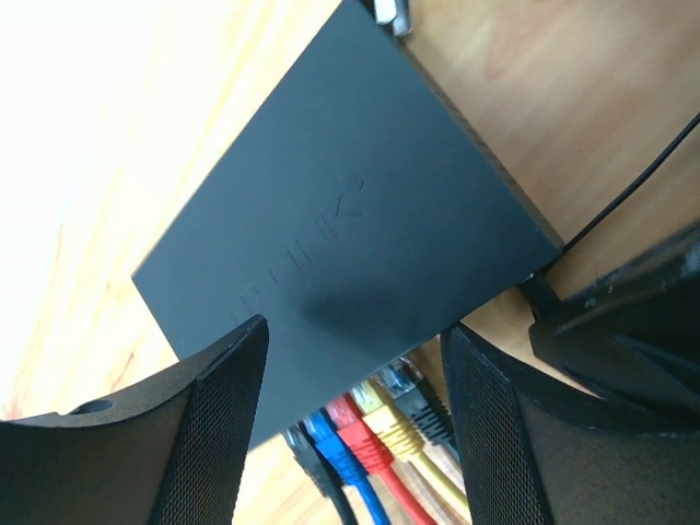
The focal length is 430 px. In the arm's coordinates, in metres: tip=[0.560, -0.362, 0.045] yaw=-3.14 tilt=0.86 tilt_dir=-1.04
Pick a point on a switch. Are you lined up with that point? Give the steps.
Switch: pixel (350, 197)
Where the gripper would land if lowered straight down: (354, 324)
Offset right in the image ≈ 0.001 m
Offset up in the image ≈ 0.043 m
Image right, in the arm's axes = (cos(yaw), sin(yaw)) = (cos(-3.14), sin(-3.14)) = (-1.000, -0.002)
Image up, in the arm's axes = (-sin(yaw), cos(yaw)) = (0.002, -1.000)
Move = offset right × image right + offset up × image up = 0.001 × (-1.000, -0.002) + 0.043 × (0.002, -1.000) = (-0.001, -0.043) m
New position = tip + move = (0.560, -0.362) + (-0.001, -0.043) = (0.559, -0.405) m
Distance to move = √((-0.001)² + (-0.043)²) = 0.043 m
Lined up (within 0.02 m)? 0.043 ≥ 0.02, so no
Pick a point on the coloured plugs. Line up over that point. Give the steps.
Coloured plugs: pixel (361, 439)
Where the gripper would land if lowered straight down: (354, 324)
Offset right in the image ≈ -0.001 m
Offset up in the image ≈ -0.048 m
Image right, in the arm's axes = (cos(yaw), sin(yaw)) = (cos(-3.14), sin(-3.14)) = (-1.000, -0.002)
Image up, in the arm's axes = (-sin(yaw), cos(yaw)) = (0.002, -1.000)
Move = offset right × image right + offset up × image up = -0.001 × (-1.000, -0.002) + (-0.048) × (0.002, -1.000) = (0.001, 0.048) m
New position = tip + move = (0.560, -0.362) + (0.001, 0.048) = (0.561, -0.314) m
Distance to move = √(0.001² + 0.048²) = 0.048 m
Already lined up (within 0.02 m)? 0.048 ≥ 0.02, so no
